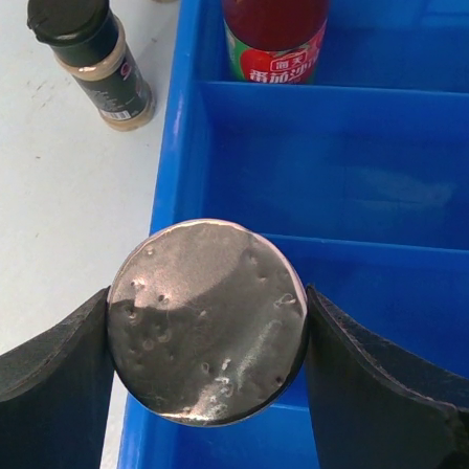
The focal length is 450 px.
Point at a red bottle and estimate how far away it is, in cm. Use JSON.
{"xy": [274, 26], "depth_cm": 20.5}
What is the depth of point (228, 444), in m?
0.27
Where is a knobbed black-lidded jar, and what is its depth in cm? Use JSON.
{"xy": [73, 25], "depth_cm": 21.2}
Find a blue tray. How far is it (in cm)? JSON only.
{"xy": [409, 170], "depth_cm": 28.4}
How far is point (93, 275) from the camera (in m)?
0.30
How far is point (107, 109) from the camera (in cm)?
28.5
